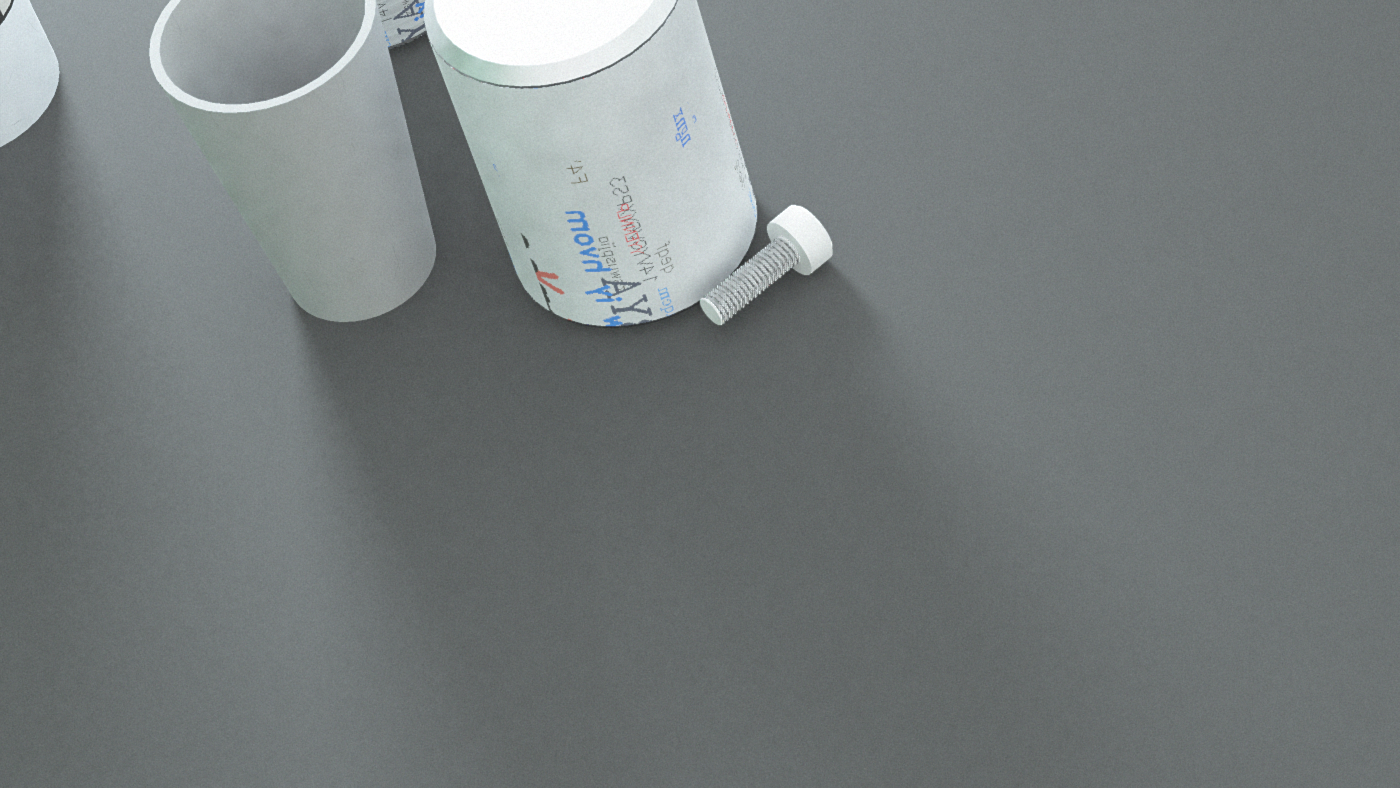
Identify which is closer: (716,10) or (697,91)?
(697,91)

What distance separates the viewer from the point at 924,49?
3.751ft

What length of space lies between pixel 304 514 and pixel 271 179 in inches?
3.80

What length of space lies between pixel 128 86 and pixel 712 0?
0.630 ft

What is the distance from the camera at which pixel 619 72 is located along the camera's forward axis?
1.018m

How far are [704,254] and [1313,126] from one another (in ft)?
0.593

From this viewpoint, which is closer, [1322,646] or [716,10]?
[1322,646]

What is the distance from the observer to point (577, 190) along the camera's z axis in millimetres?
1047

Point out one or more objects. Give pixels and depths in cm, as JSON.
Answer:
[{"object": "cup", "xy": [305, 144], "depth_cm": 105.3}]

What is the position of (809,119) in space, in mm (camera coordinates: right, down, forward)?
(33, -83, 1135)

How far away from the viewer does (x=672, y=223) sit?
1065 millimetres

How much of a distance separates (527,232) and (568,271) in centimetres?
1.7

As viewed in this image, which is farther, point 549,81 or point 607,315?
point 607,315

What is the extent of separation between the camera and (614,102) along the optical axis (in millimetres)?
1024

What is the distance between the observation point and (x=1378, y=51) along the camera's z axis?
110.3cm

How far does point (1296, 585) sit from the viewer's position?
3.244 ft

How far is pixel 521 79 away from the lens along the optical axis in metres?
1.016

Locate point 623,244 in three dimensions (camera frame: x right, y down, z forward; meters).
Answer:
(-0.022, -0.042, 1.064)
